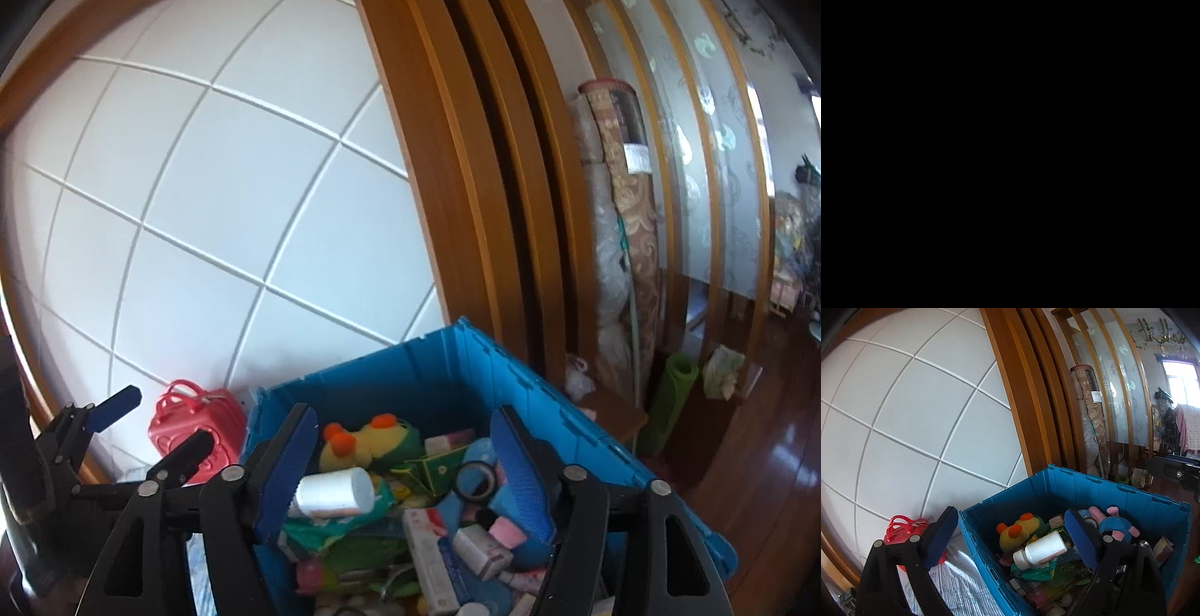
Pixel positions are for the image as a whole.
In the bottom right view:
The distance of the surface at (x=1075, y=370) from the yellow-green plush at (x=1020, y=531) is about 46.7 inches.
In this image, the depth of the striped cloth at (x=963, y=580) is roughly 18.3 inches.
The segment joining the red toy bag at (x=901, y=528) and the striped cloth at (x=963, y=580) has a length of 14.6 inches.
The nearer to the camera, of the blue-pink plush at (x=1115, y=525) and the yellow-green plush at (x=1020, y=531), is the blue-pink plush.
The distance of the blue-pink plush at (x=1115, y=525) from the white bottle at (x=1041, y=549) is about 8.1 inches.
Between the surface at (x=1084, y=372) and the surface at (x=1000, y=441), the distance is 34.9 inches.
